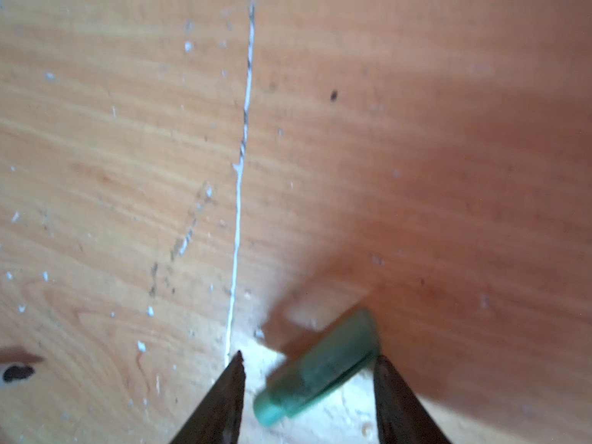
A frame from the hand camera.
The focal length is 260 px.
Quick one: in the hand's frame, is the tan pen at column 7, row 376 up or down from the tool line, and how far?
It's 1.6 inches down in the gripper's frame.

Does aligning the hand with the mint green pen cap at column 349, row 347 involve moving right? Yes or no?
yes

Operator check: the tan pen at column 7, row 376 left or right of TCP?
It's left for the tan pen at column 7, row 376.

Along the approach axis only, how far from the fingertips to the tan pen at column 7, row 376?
About 1.0 inches, forward only.

